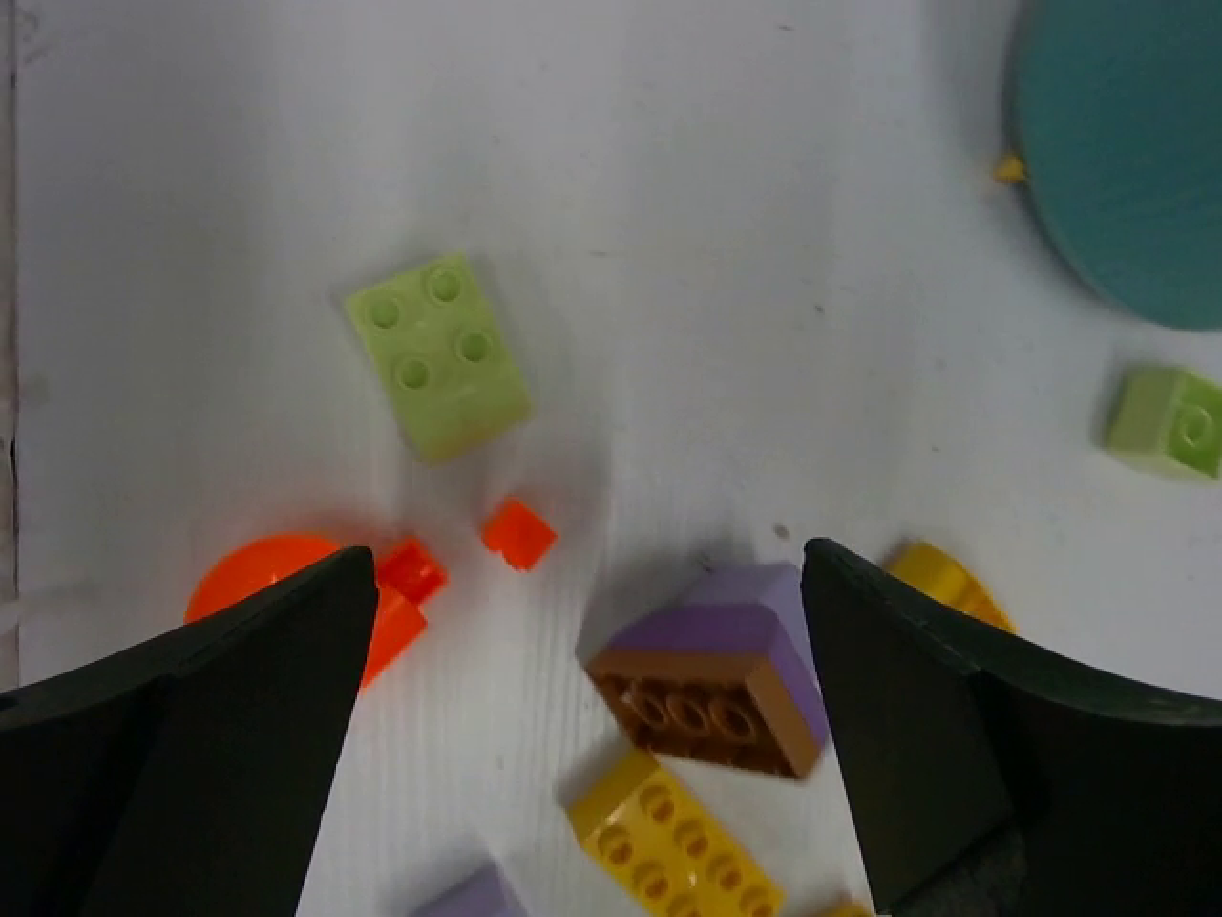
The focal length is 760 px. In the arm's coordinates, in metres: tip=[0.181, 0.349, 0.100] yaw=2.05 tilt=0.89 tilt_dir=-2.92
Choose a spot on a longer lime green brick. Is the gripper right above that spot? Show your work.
Longer lime green brick: at (426, 325)
Where the gripper would land: (534, 532)
Error right in the image ≈ -0.028 m
Error up in the image ≈ 0.053 m
Image right, in the arm's axes = (cos(yaw), sin(yaw)) = (cos(2.05), sin(2.05)) = (-0.461, 0.887)
Image up, in the arm's axes = (-sin(yaw), cos(yaw)) = (-0.887, -0.461)
Move = error right * image right + error up * image up = -0.028 * (-0.461, 0.887) + 0.053 * (-0.887, -0.461) = (-0.034, -0.049) m
Target = tip + move = (0.181, 0.349) + (-0.034, -0.049) = (0.147, 0.300) m
Length of the move = sqrt((-0.034)^2 + (-0.049)^2) = 0.060 m
Lined up (within 0.02 m)? 0.060 >= 0.02, so no
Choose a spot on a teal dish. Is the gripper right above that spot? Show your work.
Teal dish: at (1117, 77)
Where the gripper would land: (534, 532)
Error right in the image ≈ 0.171 m
Error up in the image ≈ 0.130 m
Image right, in the arm's axes = (cos(yaw), sin(yaw)) = (cos(2.05), sin(2.05)) = (-0.461, 0.887)
Image up, in the arm's axes = (-sin(yaw), cos(yaw)) = (-0.887, -0.461)
Move = error right * image right + error up * image up = 0.171 * (-0.461, 0.887) + 0.130 * (-0.887, -0.461) = (-0.194, 0.092) m
Target = tip + move = (0.181, 0.349) + (-0.194, 0.092) = (-0.013, 0.441) m
Length of the move = sqrt((-0.194)^2 + 0.092^2) = 0.215 m
Lined up (within 0.02 m)? 0.215 >= 0.02, so no
